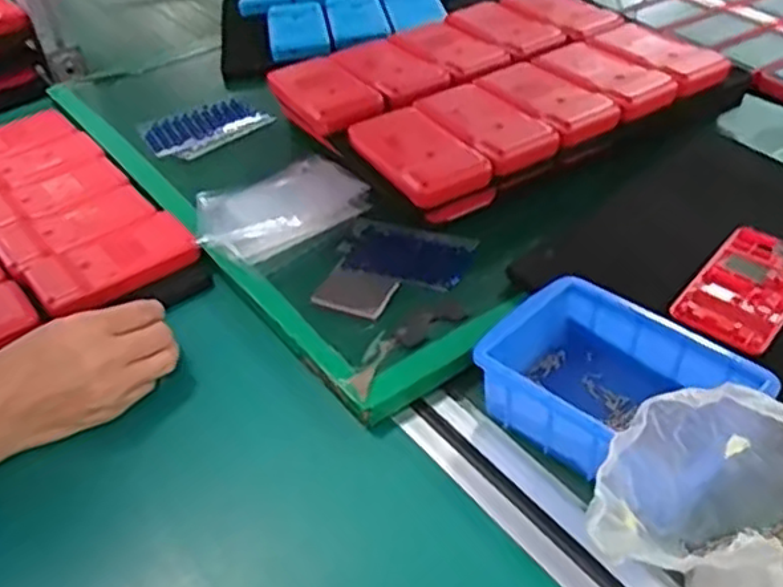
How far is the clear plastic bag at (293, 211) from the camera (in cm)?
62.2
